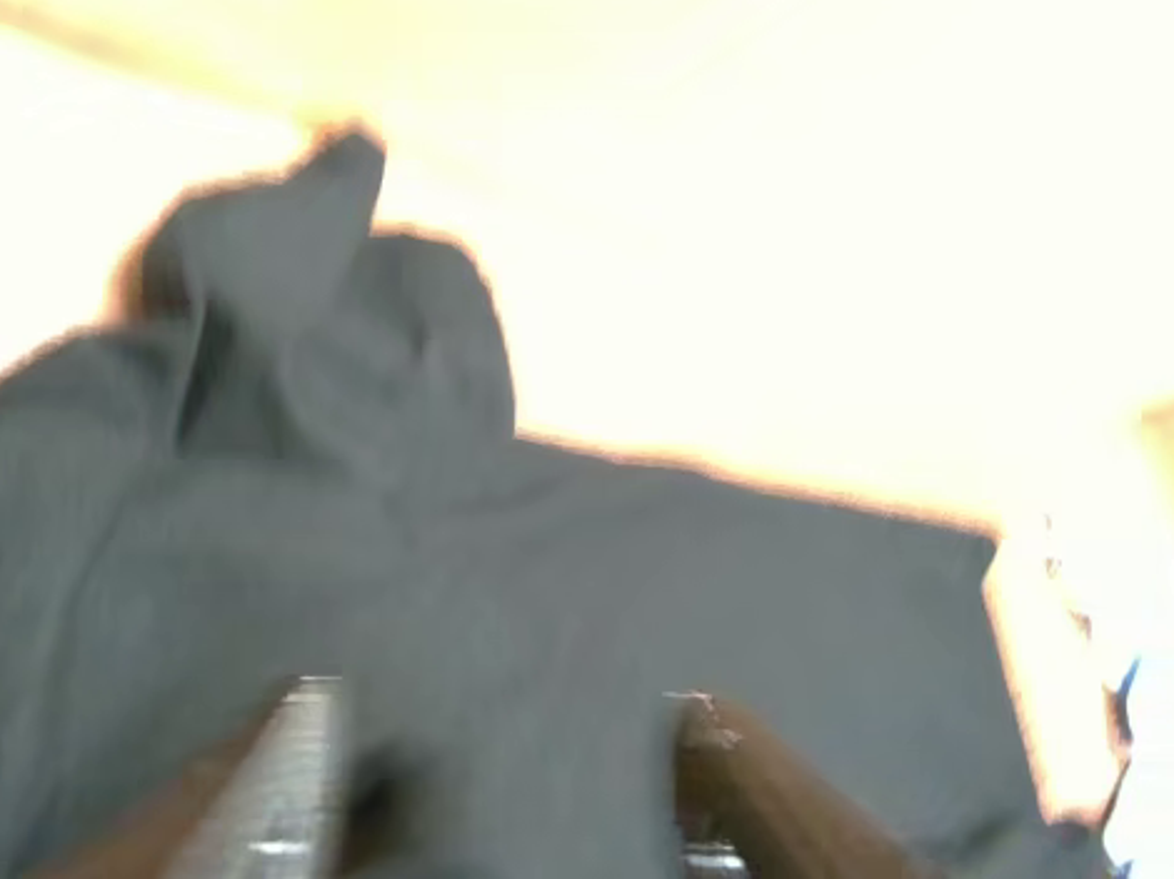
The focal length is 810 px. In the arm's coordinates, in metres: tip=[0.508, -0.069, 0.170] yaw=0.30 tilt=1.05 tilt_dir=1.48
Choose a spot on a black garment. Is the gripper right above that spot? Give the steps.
Black garment: pixel (238, 503)
Spot straight below the gripper: (150, 787)
Gap right in the picture ≈ 0.012 m
Gap up in the picture ≈ 0.089 m
Picture right, in the arm's axes = (cos(yaw), sin(yaw)) = (cos(0.30), sin(0.30)) = (0.955, 0.296)
Picture up, in the arm's axes = (-sin(yaw), cos(yaw)) = (-0.296, 0.955)
Move = gap right × picture right + gap up × picture up = 0.012 × (0.955, 0.296) + 0.089 × (-0.296, 0.955) = (-0.015, 0.089) m
Goal = tip + move = (0.508, -0.069) + (-0.015, 0.089) = (0.493, 0.020) m
Length of the move = √((-0.015)² + 0.089²) = 0.090 m
Lined up (within 0.02 m)? 0.090 ≥ 0.02, so no
